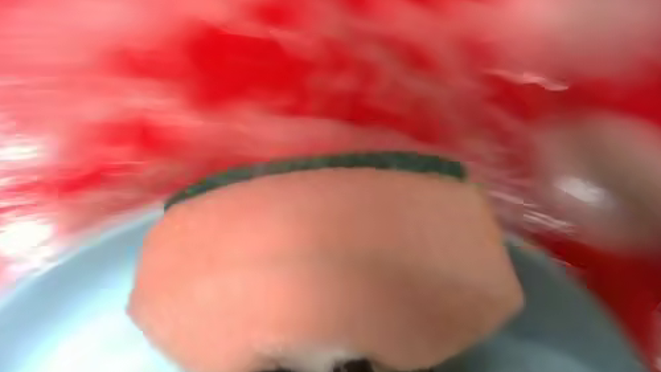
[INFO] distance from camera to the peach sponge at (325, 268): 8 centimeters
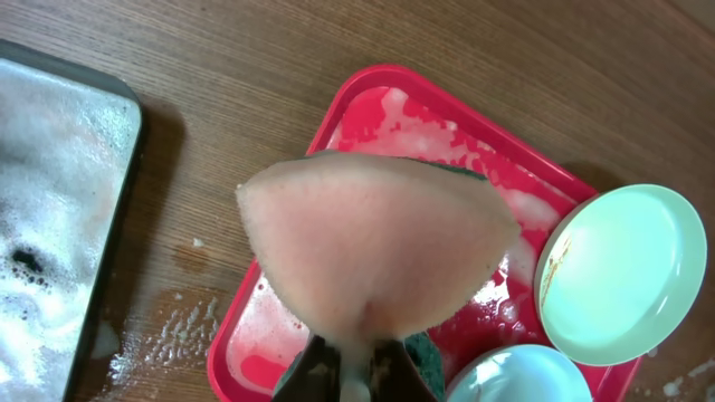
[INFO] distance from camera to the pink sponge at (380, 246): 8 centimeters
